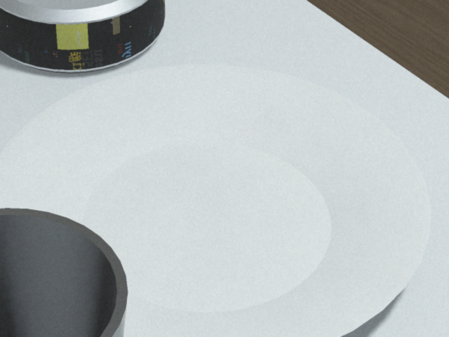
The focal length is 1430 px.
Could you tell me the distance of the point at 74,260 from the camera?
42.6cm

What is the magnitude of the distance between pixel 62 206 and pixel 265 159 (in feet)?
0.294

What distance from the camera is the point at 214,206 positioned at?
1.904ft

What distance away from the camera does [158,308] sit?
535 millimetres

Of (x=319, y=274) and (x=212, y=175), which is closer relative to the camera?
(x=319, y=274)

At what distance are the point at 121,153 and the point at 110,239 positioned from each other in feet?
0.165

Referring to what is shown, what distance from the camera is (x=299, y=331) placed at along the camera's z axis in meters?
0.516

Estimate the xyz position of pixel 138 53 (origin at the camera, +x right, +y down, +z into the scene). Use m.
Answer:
(-0.039, -0.053, 0.658)

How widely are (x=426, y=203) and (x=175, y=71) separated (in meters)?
0.132

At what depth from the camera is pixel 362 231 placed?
56.3cm

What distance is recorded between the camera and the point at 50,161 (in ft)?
1.928

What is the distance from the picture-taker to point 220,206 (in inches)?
22.85

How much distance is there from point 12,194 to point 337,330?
14.4 centimetres

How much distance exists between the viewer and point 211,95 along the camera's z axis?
62.2cm

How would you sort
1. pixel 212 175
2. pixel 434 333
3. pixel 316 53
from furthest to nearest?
1. pixel 316 53
2. pixel 212 175
3. pixel 434 333

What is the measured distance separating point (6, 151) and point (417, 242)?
0.170 meters

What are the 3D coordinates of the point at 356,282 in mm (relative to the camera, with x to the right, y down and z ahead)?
(49, 43, 537)

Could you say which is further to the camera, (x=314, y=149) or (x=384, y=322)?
(x=314, y=149)

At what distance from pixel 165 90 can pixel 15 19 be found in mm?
76

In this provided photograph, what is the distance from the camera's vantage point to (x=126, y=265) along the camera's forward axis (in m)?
0.554

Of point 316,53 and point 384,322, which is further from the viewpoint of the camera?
point 316,53

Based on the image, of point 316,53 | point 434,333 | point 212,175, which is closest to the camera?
point 434,333

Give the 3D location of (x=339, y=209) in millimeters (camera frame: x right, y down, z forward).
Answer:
(47, 17, 578)
